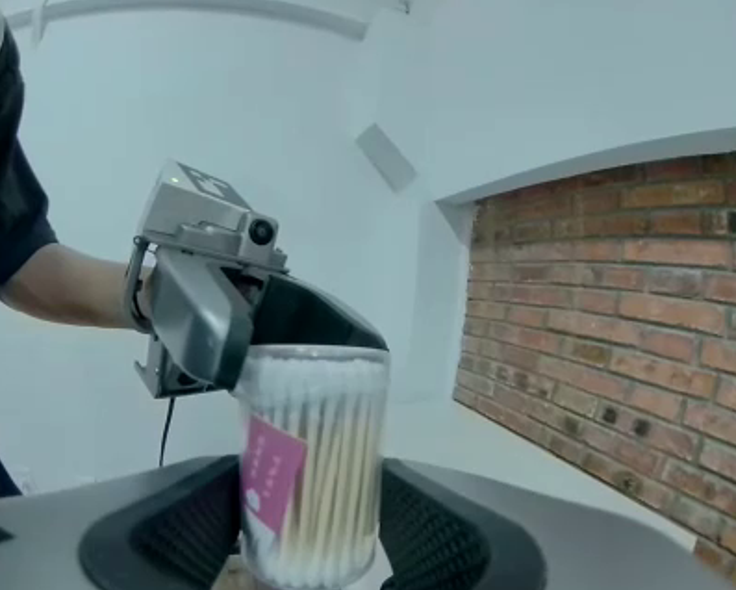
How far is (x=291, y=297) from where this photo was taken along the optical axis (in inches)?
6.61

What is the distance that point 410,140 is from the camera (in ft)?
2.83

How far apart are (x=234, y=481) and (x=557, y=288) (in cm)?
80.5

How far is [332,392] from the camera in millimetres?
71

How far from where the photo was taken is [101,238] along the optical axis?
0.62 metres

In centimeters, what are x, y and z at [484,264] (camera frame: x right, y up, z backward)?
(37.7, 10.1, -90.0)

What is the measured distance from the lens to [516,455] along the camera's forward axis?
1.999 feet

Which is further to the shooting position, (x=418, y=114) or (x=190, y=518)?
(x=418, y=114)

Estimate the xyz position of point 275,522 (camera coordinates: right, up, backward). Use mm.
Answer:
(-25, -66, -63)

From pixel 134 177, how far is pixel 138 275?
84.8 centimetres

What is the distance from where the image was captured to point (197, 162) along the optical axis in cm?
73.2

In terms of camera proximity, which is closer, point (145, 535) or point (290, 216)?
point (145, 535)

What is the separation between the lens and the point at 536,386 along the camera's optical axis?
27.18 inches

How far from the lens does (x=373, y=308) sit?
98.2 cm

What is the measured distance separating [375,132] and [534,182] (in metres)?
0.49

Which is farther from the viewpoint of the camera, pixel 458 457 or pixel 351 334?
pixel 458 457

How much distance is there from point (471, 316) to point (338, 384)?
0.93m

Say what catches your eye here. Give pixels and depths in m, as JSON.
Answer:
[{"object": "container", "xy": [312, 461], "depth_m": 0.067}]
